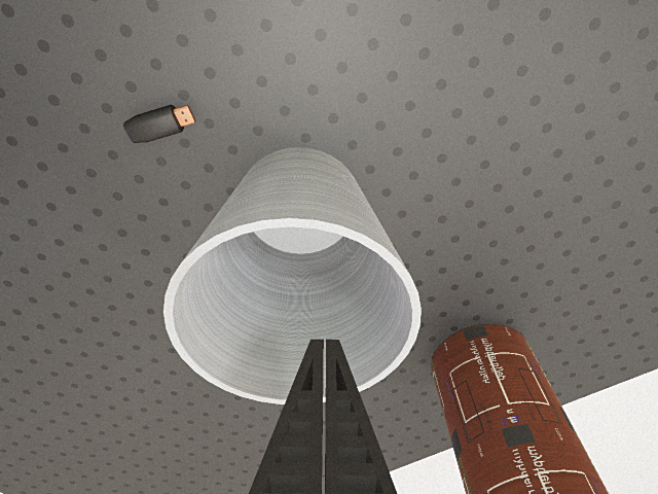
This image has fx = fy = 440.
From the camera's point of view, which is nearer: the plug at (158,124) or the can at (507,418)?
the plug
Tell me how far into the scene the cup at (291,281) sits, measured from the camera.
0.226 meters
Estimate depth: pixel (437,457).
0.375 meters
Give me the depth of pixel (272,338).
0.199 meters
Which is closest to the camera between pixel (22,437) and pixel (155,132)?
pixel (155,132)
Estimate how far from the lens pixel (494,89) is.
0.197 meters
